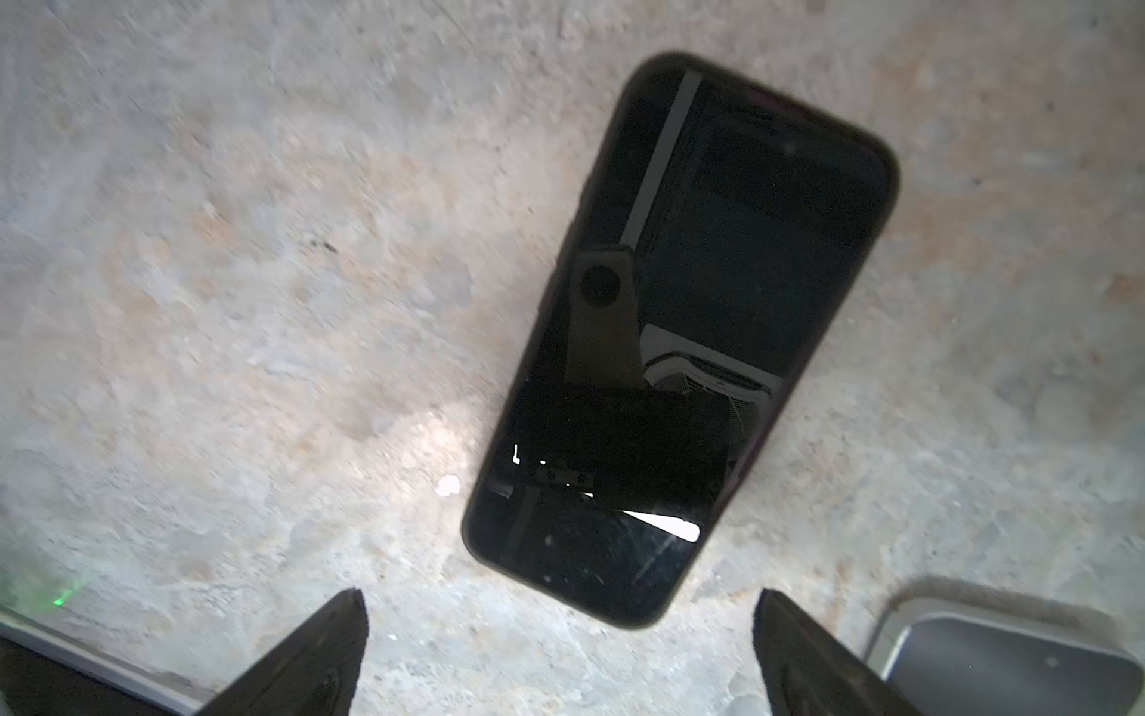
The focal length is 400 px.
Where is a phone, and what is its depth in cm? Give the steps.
Pixel: (681, 323)
Opposite edges: (544, 291), (787, 400)
Size in the image = sqrt((787 - 544)^2 + (400 - 291)^2) = 266 px
Actual size: about 7.6 cm
Depth = focal length * actual size / size in the image = 400 * 7.6 / 266 = 11.4 cm
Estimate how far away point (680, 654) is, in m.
0.15
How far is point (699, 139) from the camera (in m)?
0.10
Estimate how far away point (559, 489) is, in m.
0.13
